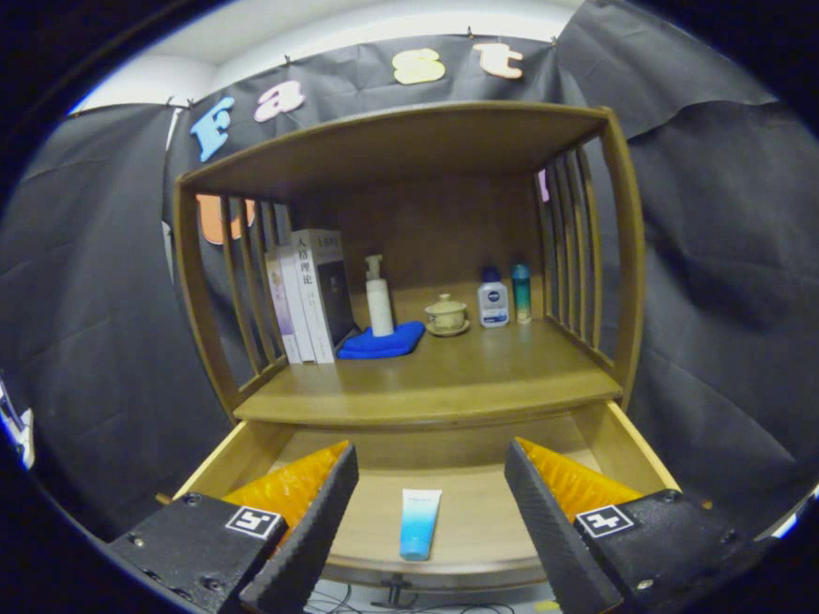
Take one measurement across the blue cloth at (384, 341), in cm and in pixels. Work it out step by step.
Actual size ≈ 15.3 cm
Edges: (340, 349), (421, 335)
Size in the image = √((421 - 340)² + (349 - 335)²) = 82 px
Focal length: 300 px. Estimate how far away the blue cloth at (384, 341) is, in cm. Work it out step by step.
Distance = focal length × actual size / size in the image = 300 × 15.3 / 82 = 56.0 cm
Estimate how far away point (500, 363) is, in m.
0.442
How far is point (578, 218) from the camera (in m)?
0.378
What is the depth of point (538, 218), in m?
0.556
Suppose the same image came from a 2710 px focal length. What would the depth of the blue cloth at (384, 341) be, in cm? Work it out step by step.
Distance = focal length × actual size / size in the image = 2710 × 15.3 / 82 = 505.6 cm
